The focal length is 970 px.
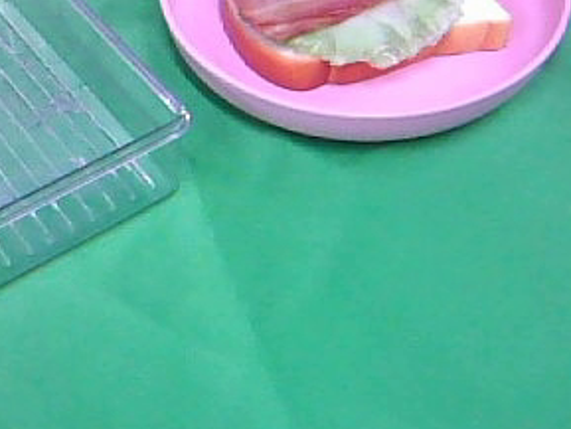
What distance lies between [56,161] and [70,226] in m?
0.05

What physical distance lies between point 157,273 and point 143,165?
0.05 metres

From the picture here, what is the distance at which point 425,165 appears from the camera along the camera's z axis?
1.562ft

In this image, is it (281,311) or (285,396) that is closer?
(285,396)

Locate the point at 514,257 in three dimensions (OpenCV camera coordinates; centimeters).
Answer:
(10.2, 2.0, 44.3)

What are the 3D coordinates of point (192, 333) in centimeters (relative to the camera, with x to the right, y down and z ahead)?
(-4.0, 5.1, 41.1)

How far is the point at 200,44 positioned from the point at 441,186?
0.15 metres

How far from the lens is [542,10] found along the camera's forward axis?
1.709ft

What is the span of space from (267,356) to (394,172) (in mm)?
119

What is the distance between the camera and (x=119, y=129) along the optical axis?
482mm

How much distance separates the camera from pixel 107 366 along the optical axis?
1.309 ft

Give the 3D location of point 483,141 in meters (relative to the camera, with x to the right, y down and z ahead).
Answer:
(0.096, -0.035, 0.487)

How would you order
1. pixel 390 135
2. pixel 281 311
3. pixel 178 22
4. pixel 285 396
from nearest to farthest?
1. pixel 285 396
2. pixel 281 311
3. pixel 390 135
4. pixel 178 22

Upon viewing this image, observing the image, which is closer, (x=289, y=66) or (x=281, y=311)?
(x=281, y=311)

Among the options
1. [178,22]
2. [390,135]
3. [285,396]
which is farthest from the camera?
[178,22]

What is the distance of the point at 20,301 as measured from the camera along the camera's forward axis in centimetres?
41.8

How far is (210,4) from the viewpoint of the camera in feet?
1.75

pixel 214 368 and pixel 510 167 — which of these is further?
pixel 510 167

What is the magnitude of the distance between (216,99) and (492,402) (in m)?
0.21

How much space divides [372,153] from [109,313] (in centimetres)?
15.2

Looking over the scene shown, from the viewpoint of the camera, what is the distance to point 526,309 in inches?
16.75

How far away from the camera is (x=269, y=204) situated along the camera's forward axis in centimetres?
45.7

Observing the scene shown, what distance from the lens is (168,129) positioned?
0.42 metres
